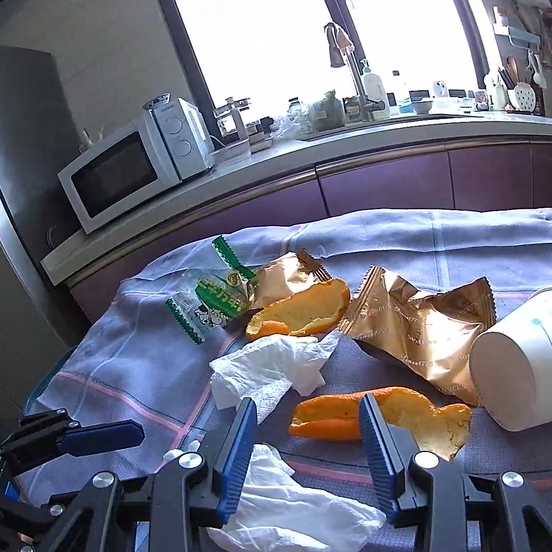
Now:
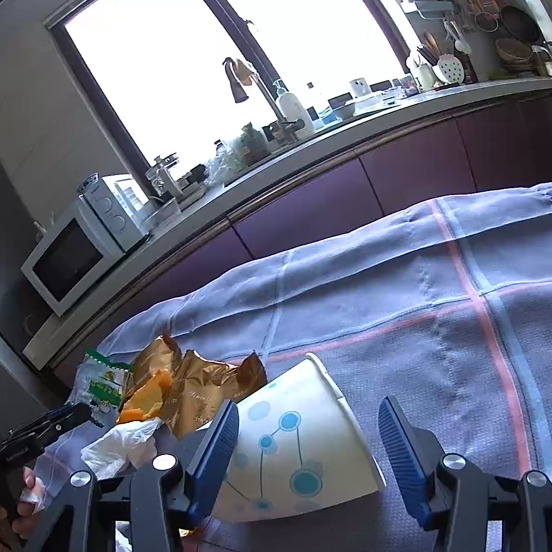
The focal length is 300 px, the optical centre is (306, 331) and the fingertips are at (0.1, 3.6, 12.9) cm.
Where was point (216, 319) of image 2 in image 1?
[362, 251]
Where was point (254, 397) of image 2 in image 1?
[533, 308]
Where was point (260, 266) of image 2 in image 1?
[404, 215]
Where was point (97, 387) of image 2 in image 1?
[208, 290]
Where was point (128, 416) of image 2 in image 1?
[272, 329]
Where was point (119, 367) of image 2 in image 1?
[241, 273]
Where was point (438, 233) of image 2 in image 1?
out of view
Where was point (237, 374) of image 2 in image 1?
[437, 300]
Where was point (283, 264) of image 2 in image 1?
[432, 219]
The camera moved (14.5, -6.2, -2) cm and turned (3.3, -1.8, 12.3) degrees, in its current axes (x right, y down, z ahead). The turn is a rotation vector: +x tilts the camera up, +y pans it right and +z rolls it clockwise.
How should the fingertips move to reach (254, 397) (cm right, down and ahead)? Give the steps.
In image 1: (533, 308)
Lens distortion: too large to triangulate
Depth by eye ≈ 13.6 cm
Right of the camera = (x − centre x) × depth ÷ focal length = (254 − 306) × 13.6 ÷ 300 = -2.4 cm
Down from the camera = (y − centre y) × depth ÷ focal length = (397 − 331) × 13.6 ÷ 300 = 3.0 cm
From the fingertips = (right, down, depth) − fingertips = (-2.4, 3.0, 13.6) − (0.1, 3.6, 12.9) = (-2.5, -0.6, 0.7) cm
Would the fingertips close on that exact spot? maybe
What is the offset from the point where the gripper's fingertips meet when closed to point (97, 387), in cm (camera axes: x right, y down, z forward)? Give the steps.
In image 1: (208, 290)
Lens distortion: too large to triangulate
Depth by eye ≈ 25.5 cm
Right of the camera ≈ -21.9 cm
Down from the camera ≈ 5.9 cm
From the fingertips = (right, down, depth) − fingertips = (-21.9, 5.9, 25.5) − (0.1, 3.6, 12.9) = (-22.0, 2.3, 12.6) cm
Would the fingertips close on that exact spot? no
